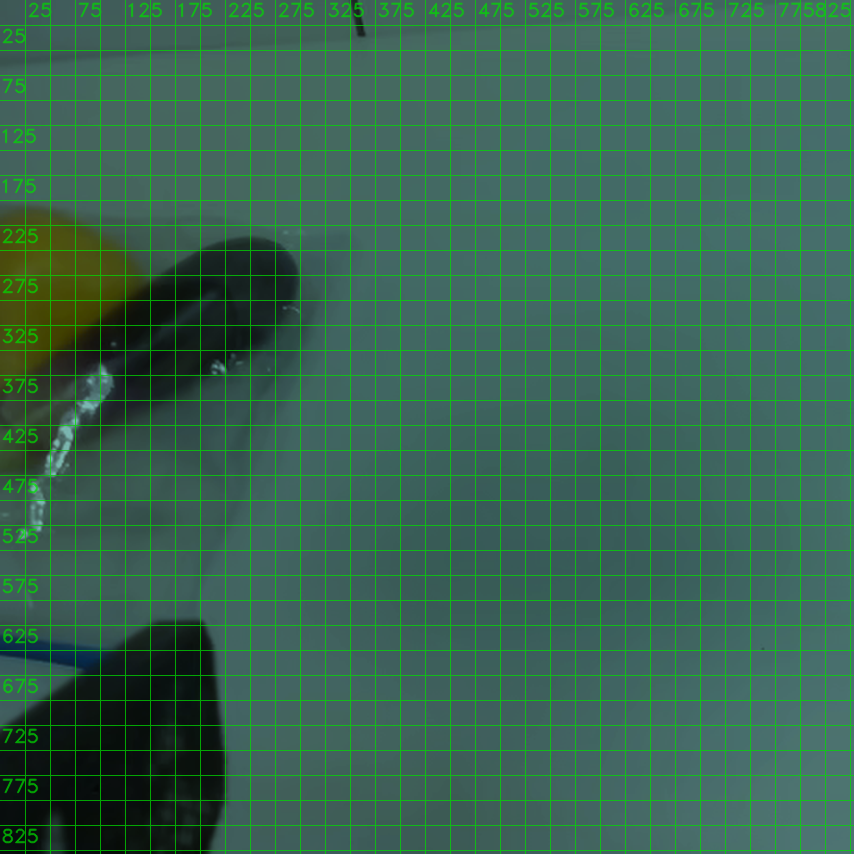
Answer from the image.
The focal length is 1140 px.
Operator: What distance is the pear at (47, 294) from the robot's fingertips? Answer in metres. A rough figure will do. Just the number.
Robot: 0.42
